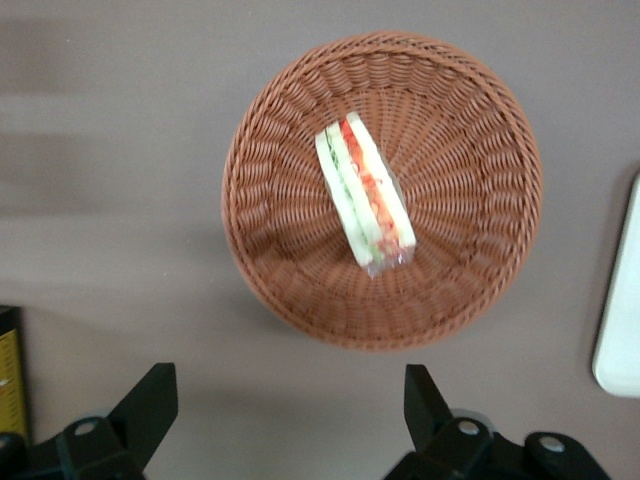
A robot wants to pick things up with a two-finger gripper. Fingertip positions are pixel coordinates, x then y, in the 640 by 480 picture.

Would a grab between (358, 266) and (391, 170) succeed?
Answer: No

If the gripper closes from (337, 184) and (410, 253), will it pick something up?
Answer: No

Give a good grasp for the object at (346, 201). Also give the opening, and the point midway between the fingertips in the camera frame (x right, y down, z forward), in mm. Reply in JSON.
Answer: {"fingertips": [[325, 232], [421, 196]], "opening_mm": 82, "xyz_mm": [40, -25, 313]}

